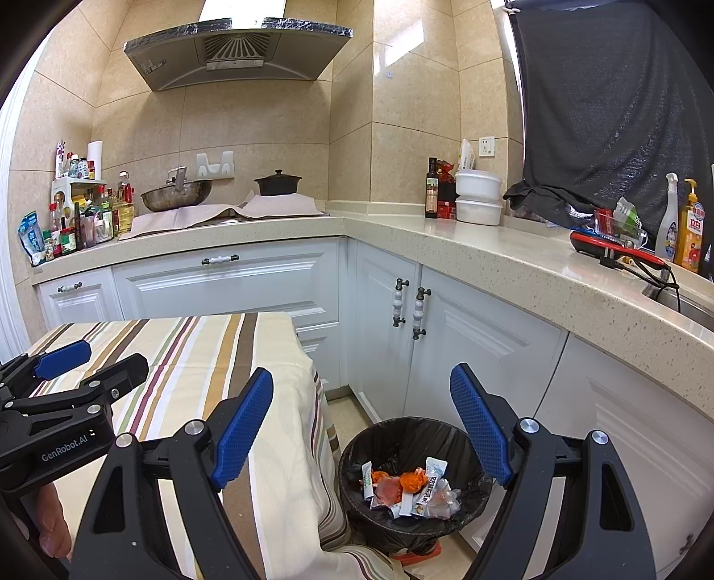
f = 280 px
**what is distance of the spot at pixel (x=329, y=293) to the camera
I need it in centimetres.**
Around 94.5 cm.

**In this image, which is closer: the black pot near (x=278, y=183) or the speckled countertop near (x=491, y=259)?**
It's the speckled countertop.

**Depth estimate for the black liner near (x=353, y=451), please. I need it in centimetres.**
Close to 45.1 cm.

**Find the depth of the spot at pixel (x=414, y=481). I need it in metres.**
That's 0.412 m.

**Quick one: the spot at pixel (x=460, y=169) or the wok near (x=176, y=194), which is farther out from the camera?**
That's the spot at pixel (x=460, y=169).

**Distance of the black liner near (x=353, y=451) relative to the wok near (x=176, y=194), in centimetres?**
Roughly 95.2 cm.

